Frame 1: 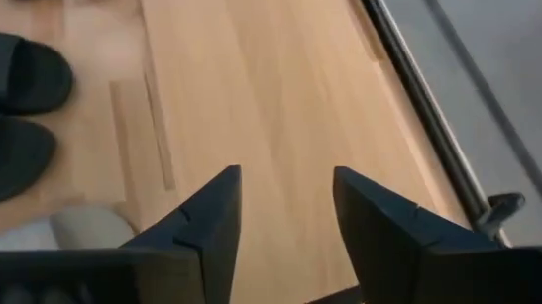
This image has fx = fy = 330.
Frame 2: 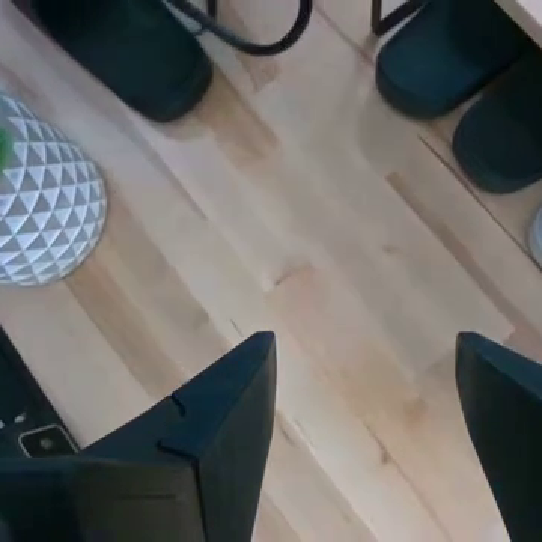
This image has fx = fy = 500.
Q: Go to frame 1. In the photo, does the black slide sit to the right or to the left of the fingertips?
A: left
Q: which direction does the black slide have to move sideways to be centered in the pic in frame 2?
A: left
